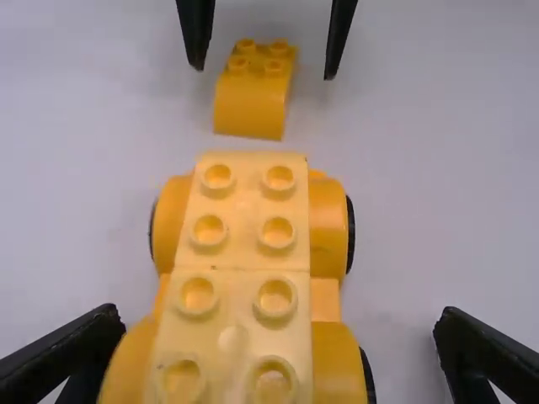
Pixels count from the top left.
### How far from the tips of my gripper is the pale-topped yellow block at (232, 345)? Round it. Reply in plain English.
The gap between the jaw tips and the pale-topped yellow block at (232, 345) is about 3 cm.

